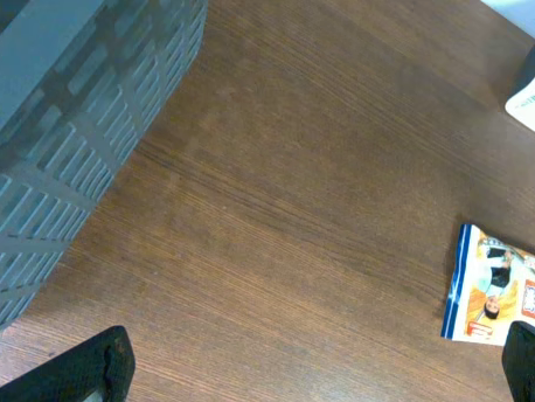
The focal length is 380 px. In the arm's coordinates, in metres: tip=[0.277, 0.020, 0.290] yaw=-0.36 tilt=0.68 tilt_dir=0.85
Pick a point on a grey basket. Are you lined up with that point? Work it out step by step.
Grey basket: at (56, 98)
Where the gripper would land if lowered vertically: (235, 294)
Gap right in the image ≈ -0.094 m
Gap up in the image ≈ 0.092 m
Image right, in the arm's axes = (cos(yaw), sin(yaw)) = (cos(-0.36), sin(-0.36)) = (0.936, -0.352)
Image up, in the arm's axes = (-sin(yaw), cos(yaw)) = (0.352, 0.936)
Move = gap right · image right + gap up · image up = -0.094 · (0.936, -0.352) + 0.092 · (0.352, 0.936) = (-0.056, 0.119) m
Goal = tip + move = (0.277, 0.020) + (-0.056, 0.119) = (0.221, 0.139) m
Distance to move = √((-0.056)² + 0.119²) = 0.132 m
Lined up (within 0.02 m)? 0.132 ≥ 0.02, so no
